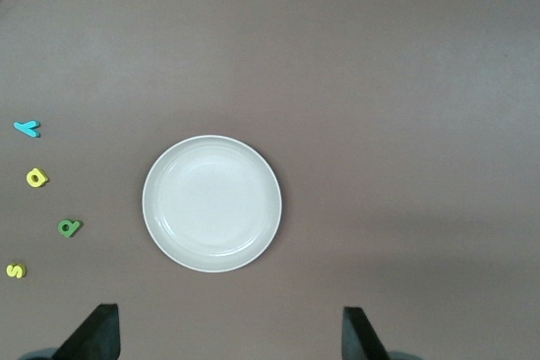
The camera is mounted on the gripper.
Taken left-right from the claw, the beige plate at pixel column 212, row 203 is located 5 centimeters left.
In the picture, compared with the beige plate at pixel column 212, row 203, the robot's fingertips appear lower.
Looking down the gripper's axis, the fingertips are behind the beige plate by 40 centimeters.
